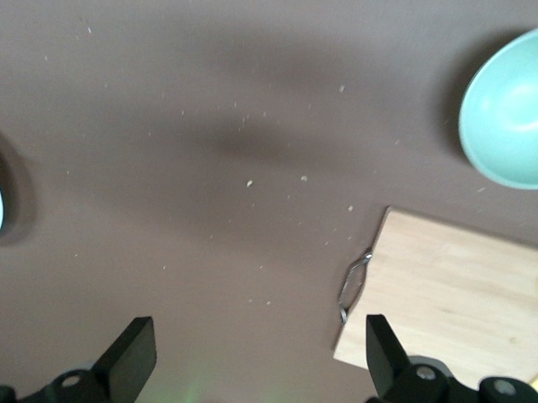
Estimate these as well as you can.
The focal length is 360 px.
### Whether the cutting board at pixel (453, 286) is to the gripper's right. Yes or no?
Yes.

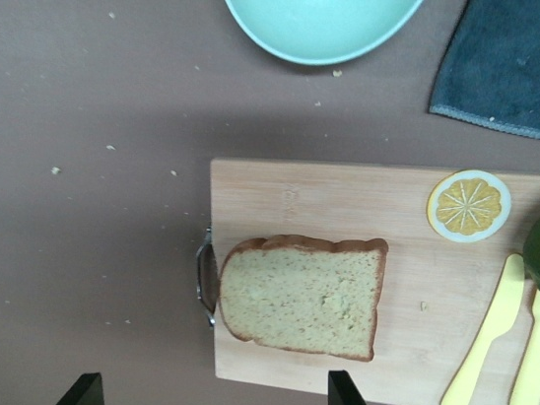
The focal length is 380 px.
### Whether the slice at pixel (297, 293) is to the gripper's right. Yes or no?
Yes.

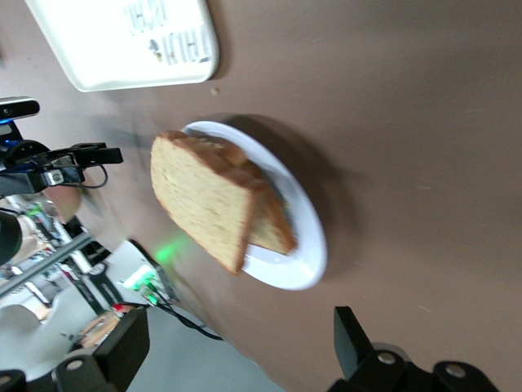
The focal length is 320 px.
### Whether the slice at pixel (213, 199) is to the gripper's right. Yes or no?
No.

